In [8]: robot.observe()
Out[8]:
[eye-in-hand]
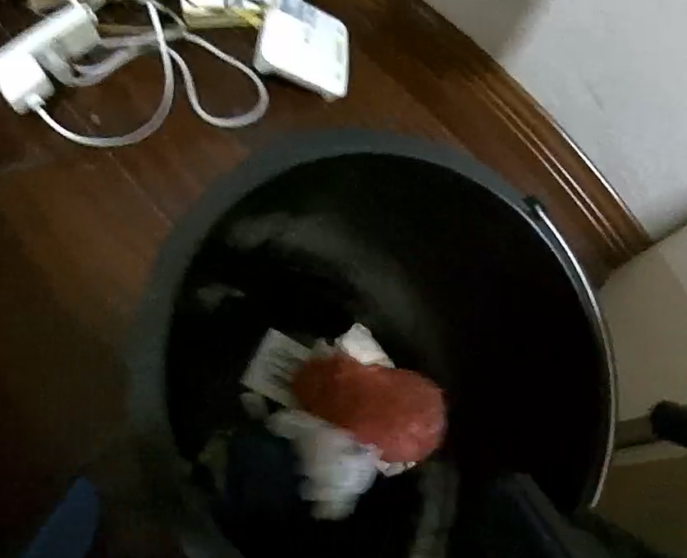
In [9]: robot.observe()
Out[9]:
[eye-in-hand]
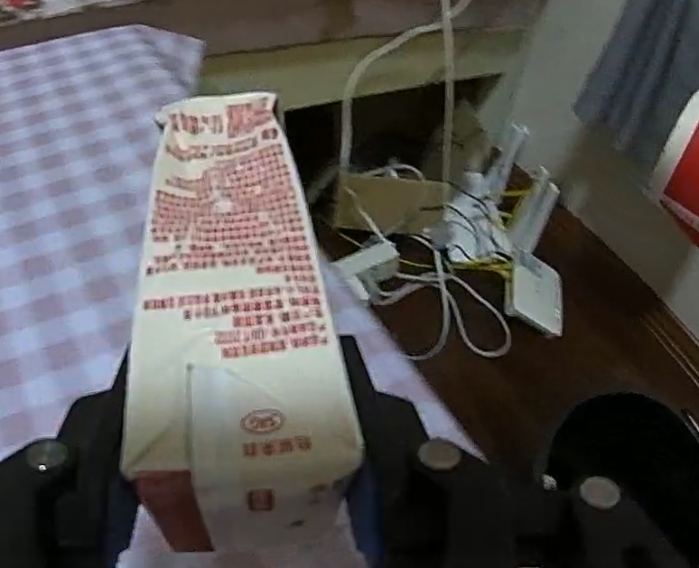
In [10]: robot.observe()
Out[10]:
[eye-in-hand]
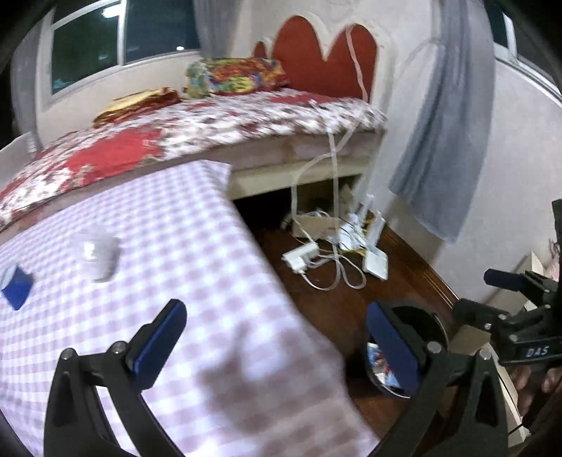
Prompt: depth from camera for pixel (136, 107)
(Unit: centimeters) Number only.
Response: 76.1

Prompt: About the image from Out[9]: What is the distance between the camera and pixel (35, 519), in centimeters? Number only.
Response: 5.9

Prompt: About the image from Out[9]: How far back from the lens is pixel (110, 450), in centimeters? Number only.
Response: 7.8

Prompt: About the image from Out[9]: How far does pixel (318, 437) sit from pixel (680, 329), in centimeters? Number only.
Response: 98.2

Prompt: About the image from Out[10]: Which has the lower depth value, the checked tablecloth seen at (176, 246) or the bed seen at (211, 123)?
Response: checked tablecloth

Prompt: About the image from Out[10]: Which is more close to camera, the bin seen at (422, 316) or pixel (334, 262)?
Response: bin seen at (422, 316)

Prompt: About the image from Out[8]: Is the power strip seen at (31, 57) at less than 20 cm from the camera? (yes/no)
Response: No.

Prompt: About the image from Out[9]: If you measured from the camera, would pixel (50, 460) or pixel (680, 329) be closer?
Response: pixel (50, 460)

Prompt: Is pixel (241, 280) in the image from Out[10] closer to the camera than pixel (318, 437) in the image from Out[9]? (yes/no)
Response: No.

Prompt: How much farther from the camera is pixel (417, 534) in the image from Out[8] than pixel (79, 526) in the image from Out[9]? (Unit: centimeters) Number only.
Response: 24.2

